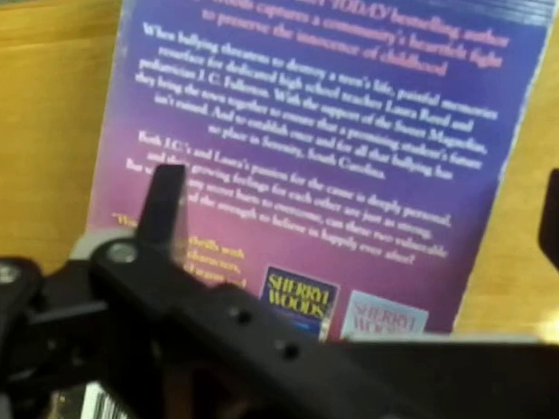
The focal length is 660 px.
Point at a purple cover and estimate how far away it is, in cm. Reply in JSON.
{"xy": [326, 64], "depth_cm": 16.4}
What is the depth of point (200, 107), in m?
0.174
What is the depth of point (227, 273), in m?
0.180
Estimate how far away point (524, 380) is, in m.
0.088
